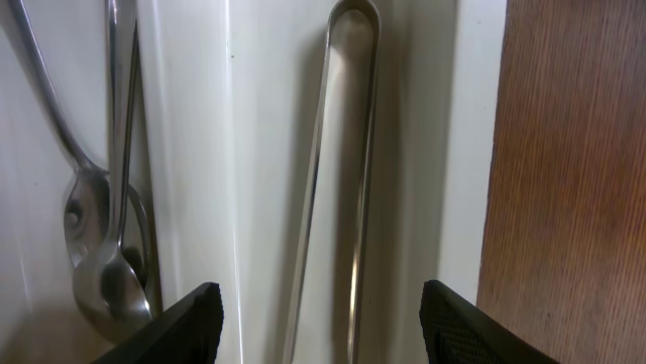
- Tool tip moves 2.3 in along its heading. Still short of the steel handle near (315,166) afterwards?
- Yes
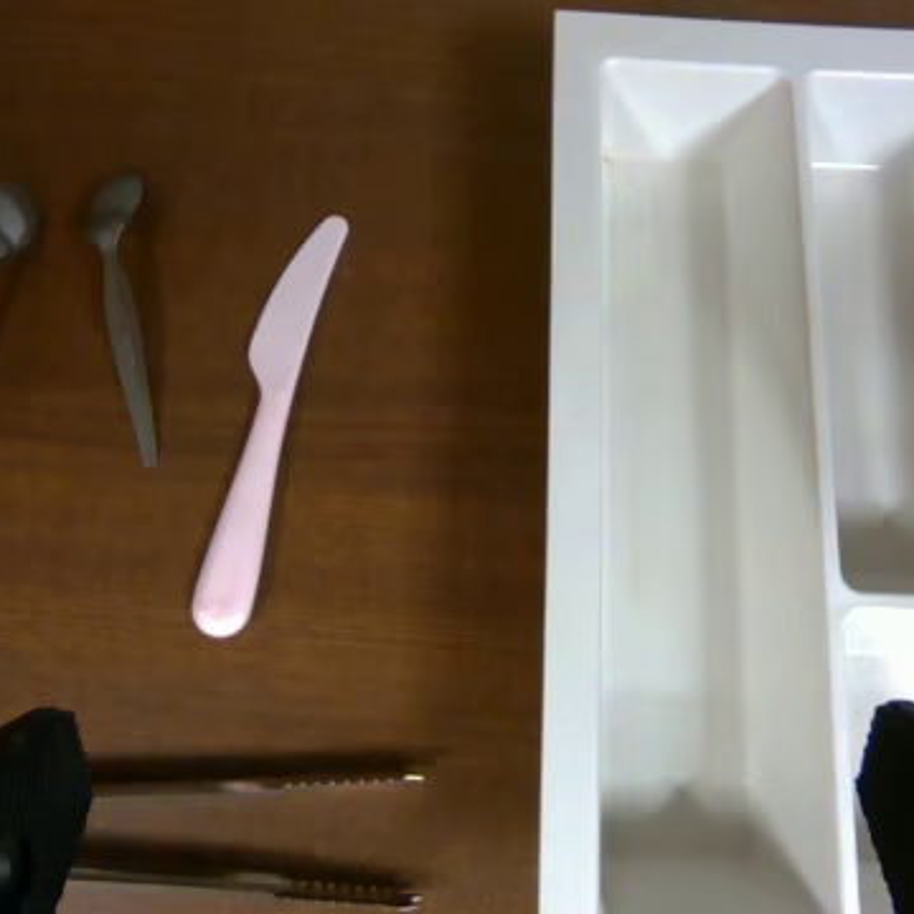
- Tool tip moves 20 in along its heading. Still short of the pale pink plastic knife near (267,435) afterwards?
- No
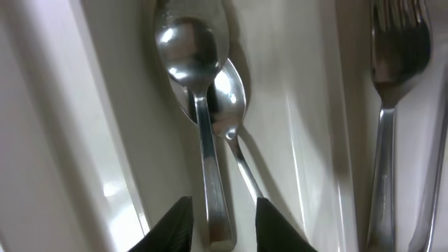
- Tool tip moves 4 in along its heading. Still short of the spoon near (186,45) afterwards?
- No
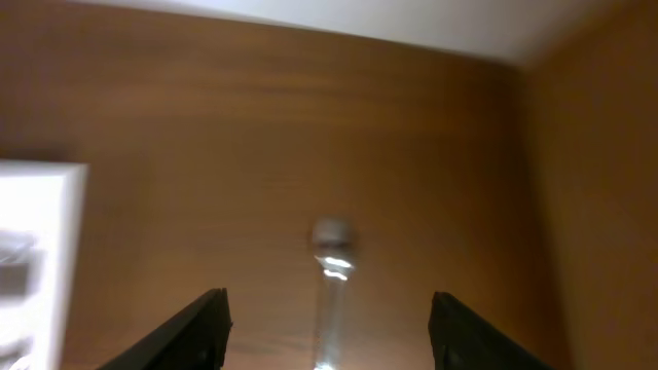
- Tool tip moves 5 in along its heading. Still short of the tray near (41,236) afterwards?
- Yes
